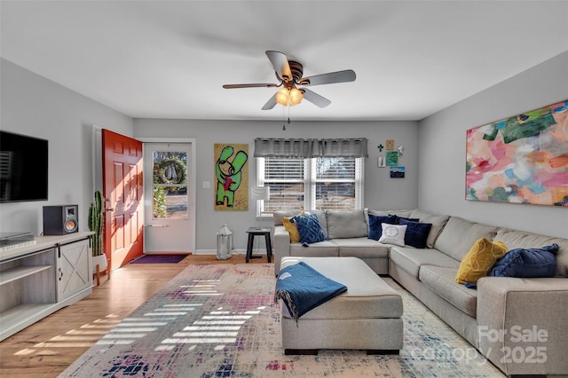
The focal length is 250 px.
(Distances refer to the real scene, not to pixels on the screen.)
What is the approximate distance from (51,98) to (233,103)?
80.1 inches

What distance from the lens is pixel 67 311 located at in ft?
8.31

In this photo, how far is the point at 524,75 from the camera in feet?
8.29

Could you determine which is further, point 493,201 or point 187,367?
point 493,201

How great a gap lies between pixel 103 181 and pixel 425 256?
418 cm

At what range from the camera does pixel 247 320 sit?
2.32m

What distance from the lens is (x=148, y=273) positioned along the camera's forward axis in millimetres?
3582

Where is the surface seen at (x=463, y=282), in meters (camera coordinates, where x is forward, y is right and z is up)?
(2.07, 1.46, -0.76)

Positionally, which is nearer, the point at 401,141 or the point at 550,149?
the point at 550,149

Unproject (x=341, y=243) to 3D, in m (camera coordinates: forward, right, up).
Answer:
(3.53, 0.80, -0.76)

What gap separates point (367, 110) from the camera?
3924 millimetres

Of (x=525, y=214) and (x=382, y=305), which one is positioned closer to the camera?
(x=382, y=305)

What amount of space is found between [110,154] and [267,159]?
7.81 feet

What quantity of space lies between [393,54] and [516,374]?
8.32 feet

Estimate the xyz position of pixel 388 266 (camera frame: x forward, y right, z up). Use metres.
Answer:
(3.39, 1.39, -1.04)

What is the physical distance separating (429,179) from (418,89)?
1.77 m

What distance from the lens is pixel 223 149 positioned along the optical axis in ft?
14.8

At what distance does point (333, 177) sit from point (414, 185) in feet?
4.86

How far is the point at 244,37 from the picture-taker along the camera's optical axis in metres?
1.99

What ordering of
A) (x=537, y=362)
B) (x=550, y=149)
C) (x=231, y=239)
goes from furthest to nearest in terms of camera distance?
1. (x=231, y=239)
2. (x=550, y=149)
3. (x=537, y=362)

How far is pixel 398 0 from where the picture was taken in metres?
1.61

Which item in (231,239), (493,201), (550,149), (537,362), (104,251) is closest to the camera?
(537,362)

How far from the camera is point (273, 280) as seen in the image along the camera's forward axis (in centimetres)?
329
